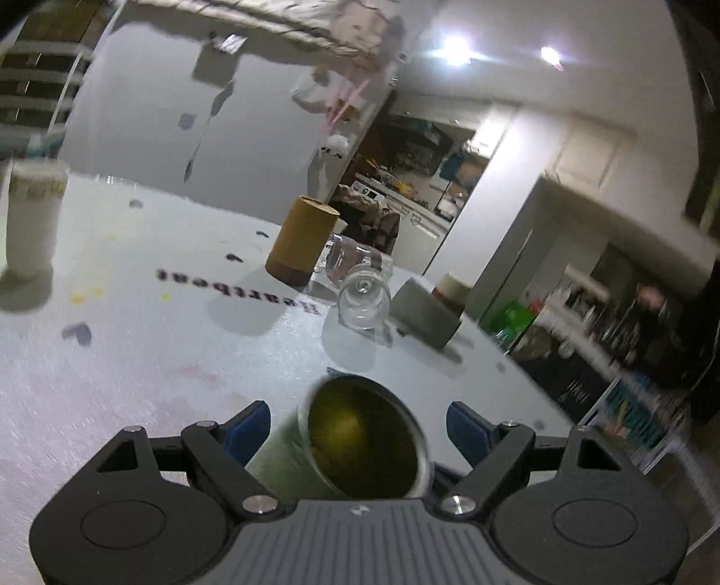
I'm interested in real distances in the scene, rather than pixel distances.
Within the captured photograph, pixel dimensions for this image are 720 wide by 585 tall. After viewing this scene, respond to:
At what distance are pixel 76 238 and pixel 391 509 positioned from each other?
0.44 m

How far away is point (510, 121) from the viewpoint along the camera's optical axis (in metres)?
1.80

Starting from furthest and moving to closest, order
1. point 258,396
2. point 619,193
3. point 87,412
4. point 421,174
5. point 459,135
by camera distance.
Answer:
point 421,174 > point 459,135 > point 619,193 > point 258,396 > point 87,412

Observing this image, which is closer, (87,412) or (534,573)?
(534,573)

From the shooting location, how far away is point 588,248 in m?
1.78

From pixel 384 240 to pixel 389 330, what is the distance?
48.24 inches

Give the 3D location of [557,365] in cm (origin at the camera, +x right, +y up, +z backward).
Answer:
(102.5, -18.2, -152.3)

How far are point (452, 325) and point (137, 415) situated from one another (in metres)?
0.45

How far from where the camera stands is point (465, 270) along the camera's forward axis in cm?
202.1

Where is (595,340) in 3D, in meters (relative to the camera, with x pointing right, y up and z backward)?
(1.179, -0.055, -1.388)

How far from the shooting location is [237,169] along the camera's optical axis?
1.10 m

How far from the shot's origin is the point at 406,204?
2585mm

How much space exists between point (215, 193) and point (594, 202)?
178.8cm

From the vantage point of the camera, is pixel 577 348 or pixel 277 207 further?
pixel 577 348

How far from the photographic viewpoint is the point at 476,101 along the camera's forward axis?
2.11 metres

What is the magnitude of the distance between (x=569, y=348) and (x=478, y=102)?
6.514ft

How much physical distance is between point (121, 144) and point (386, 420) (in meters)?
1.29

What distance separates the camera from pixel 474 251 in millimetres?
1981

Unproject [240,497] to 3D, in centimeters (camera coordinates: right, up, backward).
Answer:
(-2.6, -3.6, -6.3)

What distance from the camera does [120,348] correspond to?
0.22 m

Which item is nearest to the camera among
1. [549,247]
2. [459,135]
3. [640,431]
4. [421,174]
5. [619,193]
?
[640,431]

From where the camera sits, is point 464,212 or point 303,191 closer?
point 303,191

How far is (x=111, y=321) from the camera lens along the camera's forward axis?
235mm
